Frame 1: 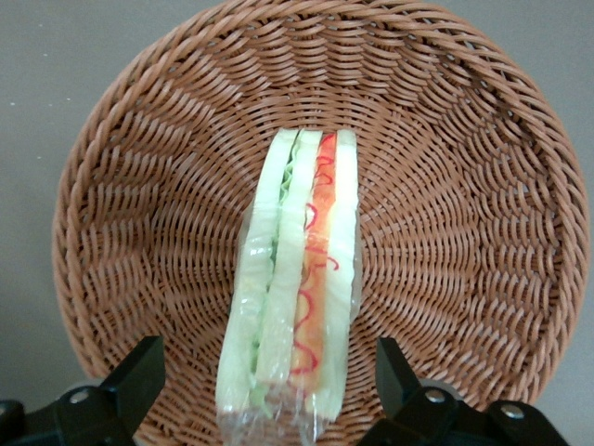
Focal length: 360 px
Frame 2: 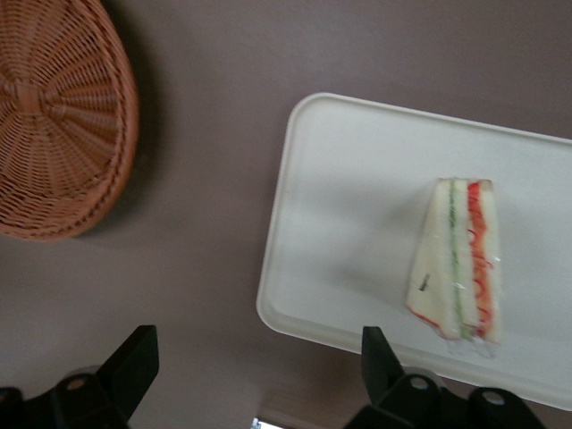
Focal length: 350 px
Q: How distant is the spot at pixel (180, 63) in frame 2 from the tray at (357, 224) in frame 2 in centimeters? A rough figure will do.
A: Approximately 24cm
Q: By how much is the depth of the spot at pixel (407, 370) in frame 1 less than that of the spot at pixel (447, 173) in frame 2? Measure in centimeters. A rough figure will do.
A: 21cm
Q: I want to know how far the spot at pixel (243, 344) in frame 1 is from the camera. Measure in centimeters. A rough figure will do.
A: Approximately 14cm
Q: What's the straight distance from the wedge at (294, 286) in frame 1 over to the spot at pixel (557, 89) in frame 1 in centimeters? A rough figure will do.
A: Approximately 23cm
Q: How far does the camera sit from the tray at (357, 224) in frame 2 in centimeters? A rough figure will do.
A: Approximately 36cm
